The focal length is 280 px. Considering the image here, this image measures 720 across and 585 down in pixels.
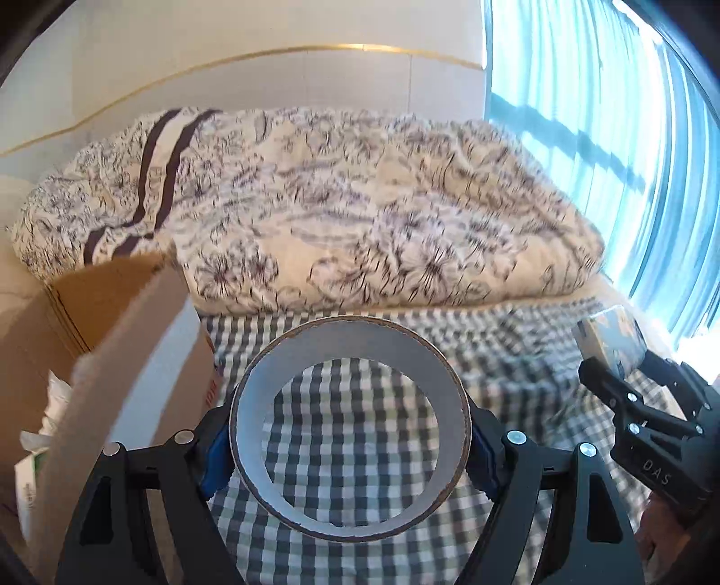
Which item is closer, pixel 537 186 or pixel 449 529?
pixel 449 529

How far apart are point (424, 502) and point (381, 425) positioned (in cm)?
16.3

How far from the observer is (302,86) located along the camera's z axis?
791 mm

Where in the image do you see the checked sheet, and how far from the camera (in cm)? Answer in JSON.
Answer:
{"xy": [504, 360], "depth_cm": 27.4}

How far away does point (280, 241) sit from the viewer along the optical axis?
34.9 cm

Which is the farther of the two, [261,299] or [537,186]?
[537,186]

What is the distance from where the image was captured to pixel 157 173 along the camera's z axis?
47.7 cm

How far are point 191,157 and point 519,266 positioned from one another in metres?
0.685

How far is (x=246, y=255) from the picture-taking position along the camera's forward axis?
0.342 meters

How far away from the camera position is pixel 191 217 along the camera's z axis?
0.448m

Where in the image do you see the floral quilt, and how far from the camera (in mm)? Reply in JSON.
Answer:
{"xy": [360, 216], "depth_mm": 379}

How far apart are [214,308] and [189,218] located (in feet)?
0.808

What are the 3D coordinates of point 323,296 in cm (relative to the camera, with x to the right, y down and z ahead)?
(-3.1, -1.5, 33.8)

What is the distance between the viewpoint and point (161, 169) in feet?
1.568

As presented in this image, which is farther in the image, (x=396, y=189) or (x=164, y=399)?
(x=396, y=189)

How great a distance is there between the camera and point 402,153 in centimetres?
48.5

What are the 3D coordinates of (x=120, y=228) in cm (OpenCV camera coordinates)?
(-43.7, -15.3, 37.9)

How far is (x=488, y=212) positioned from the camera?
0.403 meters

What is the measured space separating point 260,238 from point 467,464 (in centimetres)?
36.1

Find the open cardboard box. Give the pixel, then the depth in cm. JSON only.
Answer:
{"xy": [113, 342], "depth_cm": 10.6}
